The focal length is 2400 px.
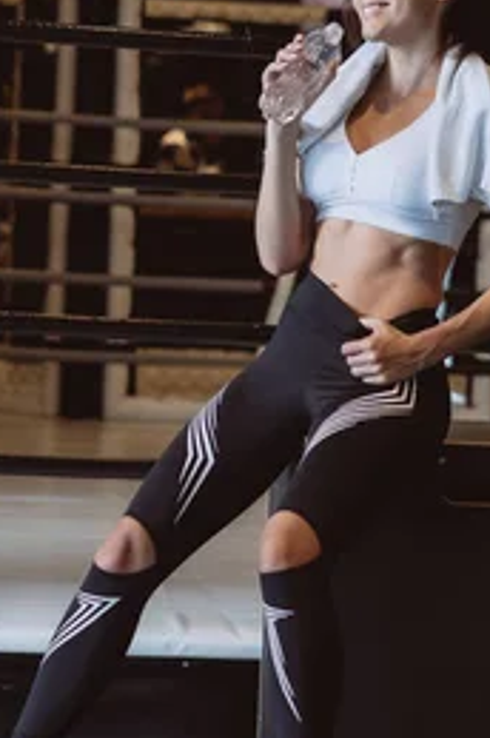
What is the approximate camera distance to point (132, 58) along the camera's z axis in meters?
8.81

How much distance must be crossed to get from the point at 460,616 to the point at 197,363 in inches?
166

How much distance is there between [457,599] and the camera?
3296 millimetres

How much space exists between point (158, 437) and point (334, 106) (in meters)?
4.70

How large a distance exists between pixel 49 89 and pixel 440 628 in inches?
284

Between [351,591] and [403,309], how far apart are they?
39 centimetres

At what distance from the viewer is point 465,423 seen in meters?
3.55

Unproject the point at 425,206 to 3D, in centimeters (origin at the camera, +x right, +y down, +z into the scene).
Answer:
(24, -22, 320)

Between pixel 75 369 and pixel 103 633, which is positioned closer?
pixel 103 633

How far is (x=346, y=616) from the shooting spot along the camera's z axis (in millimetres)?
3279

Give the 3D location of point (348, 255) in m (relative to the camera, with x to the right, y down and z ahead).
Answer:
(0.14, -0.15, 3.23)

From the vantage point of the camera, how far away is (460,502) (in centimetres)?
332

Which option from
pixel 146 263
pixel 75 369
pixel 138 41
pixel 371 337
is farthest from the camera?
pixel 146 263

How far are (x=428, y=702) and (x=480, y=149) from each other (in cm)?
76

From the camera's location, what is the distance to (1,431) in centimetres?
778

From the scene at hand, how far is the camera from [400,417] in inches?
125

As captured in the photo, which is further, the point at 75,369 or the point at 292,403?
the point at 75,369

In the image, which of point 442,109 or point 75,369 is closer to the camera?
point 442,109

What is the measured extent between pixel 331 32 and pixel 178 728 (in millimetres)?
1187

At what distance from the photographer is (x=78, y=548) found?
177 inches

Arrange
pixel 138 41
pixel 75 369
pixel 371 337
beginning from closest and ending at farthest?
pixel 371 337, pixel 138 41, pixel 75 369

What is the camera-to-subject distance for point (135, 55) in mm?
8708

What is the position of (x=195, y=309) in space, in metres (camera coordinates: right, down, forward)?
(-0.24, -0.29, 11.66)
